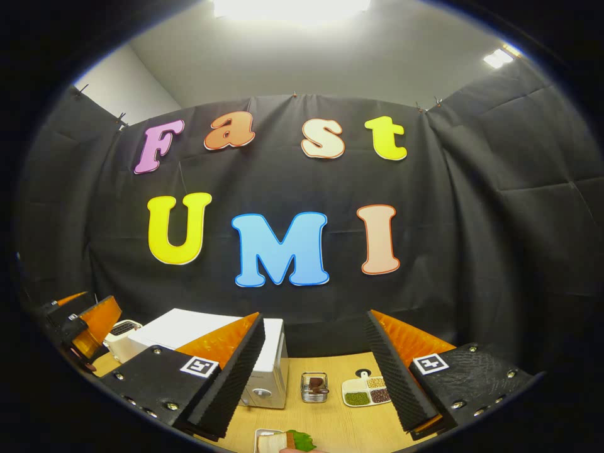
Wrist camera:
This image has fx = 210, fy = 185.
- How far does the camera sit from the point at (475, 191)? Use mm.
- about 565 millimeters
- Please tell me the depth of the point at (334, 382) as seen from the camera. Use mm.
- about 452 millimeters
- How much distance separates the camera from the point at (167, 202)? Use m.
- about 0.691 meters
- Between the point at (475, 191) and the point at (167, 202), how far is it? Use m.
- about 1.244 meters
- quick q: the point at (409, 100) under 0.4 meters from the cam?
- no
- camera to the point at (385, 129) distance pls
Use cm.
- about 82.0 centimeters
